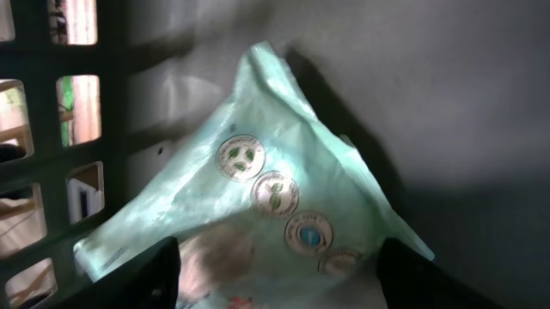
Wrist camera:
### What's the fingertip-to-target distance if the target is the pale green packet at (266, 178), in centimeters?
Around 2.8 centimeters, I'd say.

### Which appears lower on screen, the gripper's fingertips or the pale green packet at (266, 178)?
The gripper's fingertips are lower in the image.

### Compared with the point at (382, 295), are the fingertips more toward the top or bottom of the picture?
The fingertips are nearer the top of the picture than the point at (382, 295).

